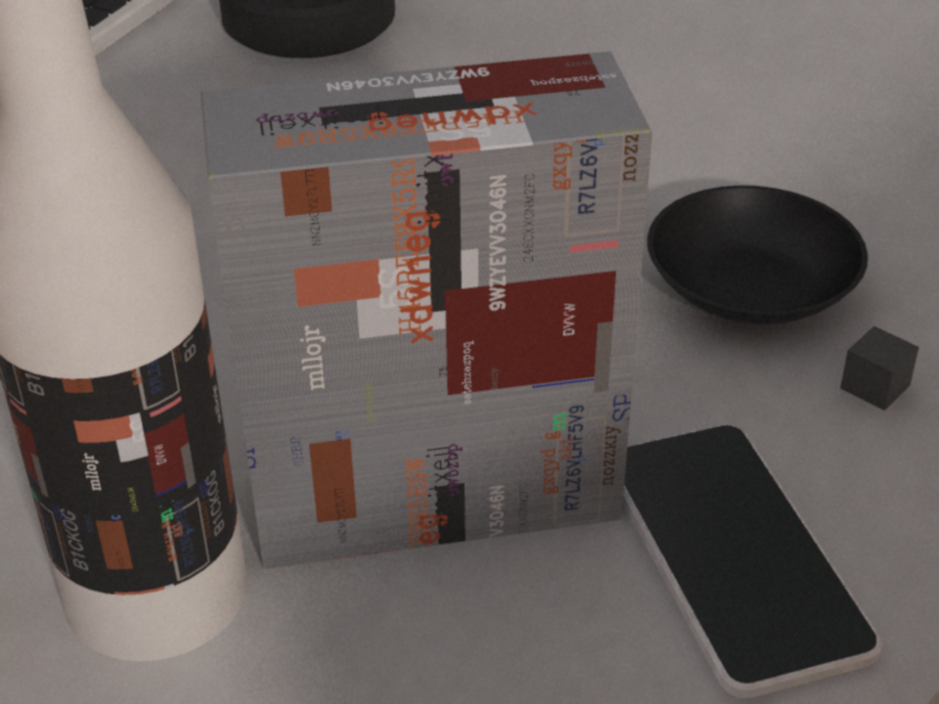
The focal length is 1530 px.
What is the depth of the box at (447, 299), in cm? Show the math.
Real span ≈ 15.5 cm
Edge pixels: (230, 330), (639, 273)
Span in the image = √((639 − 230)² + (330 − 273)²) = 413 px
Distance = focal length × real span / span in the image = 1530 × 15.5 / 413 = 57.4 cm
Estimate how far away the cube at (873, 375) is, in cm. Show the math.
Real span ≈ 3.4 cm
Edge pixels: (862, 399), (894, 335)
Span in the image = √((894 − 862)² + (399 − 335)²) = 72 px
Distance = focal length × real span / span in the image = 1530 × 3.4 / 72 = 72.2 cm
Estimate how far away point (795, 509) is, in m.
0.662
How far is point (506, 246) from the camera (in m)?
0.561
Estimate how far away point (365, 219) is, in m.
0.542
